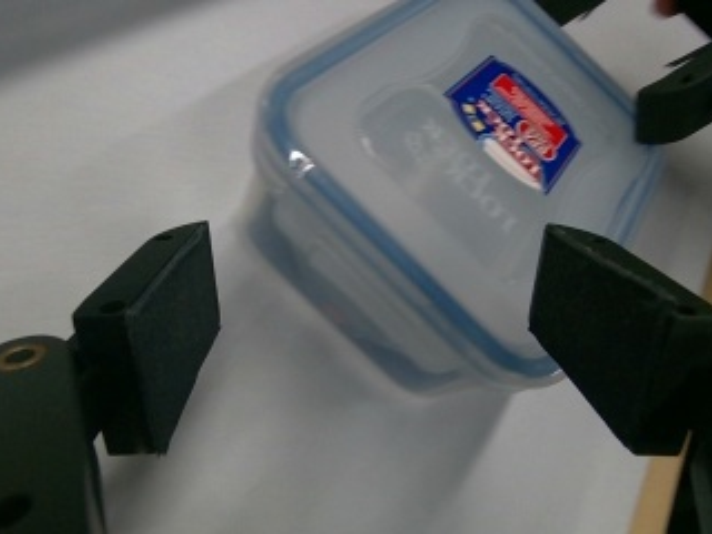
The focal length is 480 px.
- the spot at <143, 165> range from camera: 137 millimeters
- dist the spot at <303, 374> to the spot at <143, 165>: 75 millimeters
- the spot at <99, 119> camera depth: 137 millimeters
